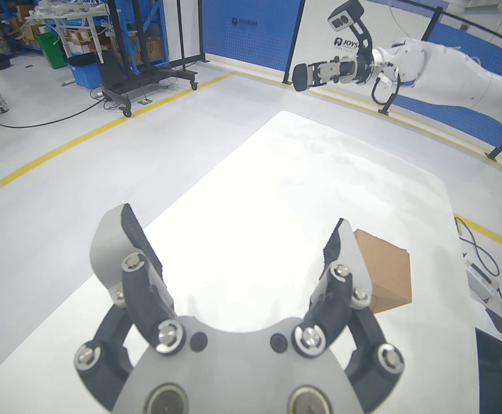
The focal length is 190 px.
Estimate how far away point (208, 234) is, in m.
0.333
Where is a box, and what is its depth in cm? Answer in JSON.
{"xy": [386, 270], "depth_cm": 24.1}
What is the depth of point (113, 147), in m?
1.439
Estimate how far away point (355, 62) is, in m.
0.363
